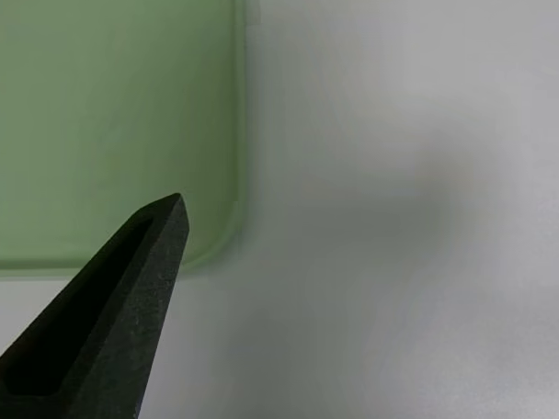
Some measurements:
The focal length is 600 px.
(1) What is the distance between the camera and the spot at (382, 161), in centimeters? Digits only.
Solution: 25.5
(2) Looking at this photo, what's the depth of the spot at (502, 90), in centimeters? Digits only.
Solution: 24.5
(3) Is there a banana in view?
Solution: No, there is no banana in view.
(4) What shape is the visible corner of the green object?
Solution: Rounded
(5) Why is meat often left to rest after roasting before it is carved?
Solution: Resting helps the meat hold on to its juices when it is cut.
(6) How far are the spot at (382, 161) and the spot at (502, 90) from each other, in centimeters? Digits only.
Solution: 5.9
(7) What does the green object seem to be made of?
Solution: Smooth plastic
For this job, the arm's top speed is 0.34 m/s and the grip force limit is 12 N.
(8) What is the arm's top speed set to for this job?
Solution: The arm's top speed is set to 0.34 m/s.
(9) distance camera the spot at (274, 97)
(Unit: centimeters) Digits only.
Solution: 26.9
